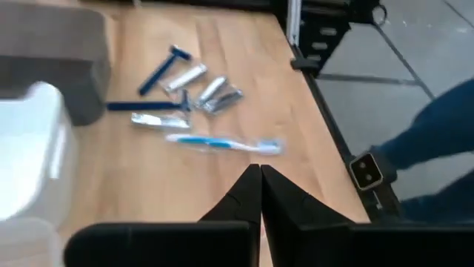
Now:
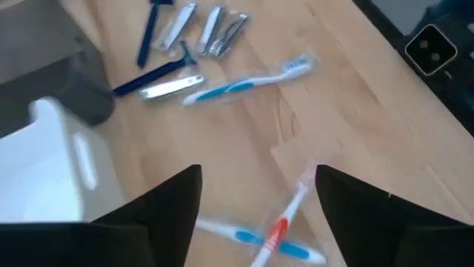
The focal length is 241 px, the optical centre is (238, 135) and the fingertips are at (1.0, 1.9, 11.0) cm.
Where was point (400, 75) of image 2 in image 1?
[342, 182]
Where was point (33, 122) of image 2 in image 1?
[27, 99]
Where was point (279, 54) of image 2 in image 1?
[258, 131]
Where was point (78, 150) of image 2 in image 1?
[57, 140]
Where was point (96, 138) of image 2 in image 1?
[72, 137]
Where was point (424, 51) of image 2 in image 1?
[362, 170]
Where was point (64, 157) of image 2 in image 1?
[44, 139]
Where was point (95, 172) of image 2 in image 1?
[61, 166]
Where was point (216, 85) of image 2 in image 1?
[199, 135]
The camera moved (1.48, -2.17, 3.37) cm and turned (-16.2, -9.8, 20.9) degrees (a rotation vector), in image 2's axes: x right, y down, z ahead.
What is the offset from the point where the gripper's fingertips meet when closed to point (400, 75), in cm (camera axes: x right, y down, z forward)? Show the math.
Same point in image 1: (342, 182)
Lens distortion: small, but there's too little parallax to triangulate reliably
Depth ~ 26.6 cm
Right of the camera ~ 18.1 cm
Down from the camera ~ -6.8 cm
From the fingertips = (right, down, depth) - fingertips = (18.1, -6.8, 26.6) - (1.0, 1.9, 11.0) = (17.1, -8.7, 15.6) cm
If I closed now, would that point be between the fingertips? no
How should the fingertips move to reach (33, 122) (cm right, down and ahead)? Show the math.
Same point in image 1: (27, 99)
Lens distortion: small
Corrected for the turn = (27, 99) rotated by (16.2, 9.8, -20.9) degrees = (74, 102)
Disparity in x = 74 - 33 = 41 px
Pixels from centre = 74 - 238 = -164 px
Depth = (focal length * move right - pixels from centre * move ahead) / disparity = (241 * 1.48 - (-164) * 3.37) / 41 = (356.68 - (-552.68)) / 41 = 909.36 / 41 = 22.2 cm
Right of the camera ~ -19.2 cm
Down from the camera ~ -1.2 cm
From the fingertips = (right, down, depth) - fingertips = (-19.2, -1.2, 22.2) - (1.0, 1.9, 11.0) = (-20.2, -3.1, 11.2) cm
If I closed now, would that point be between the fingertips? no
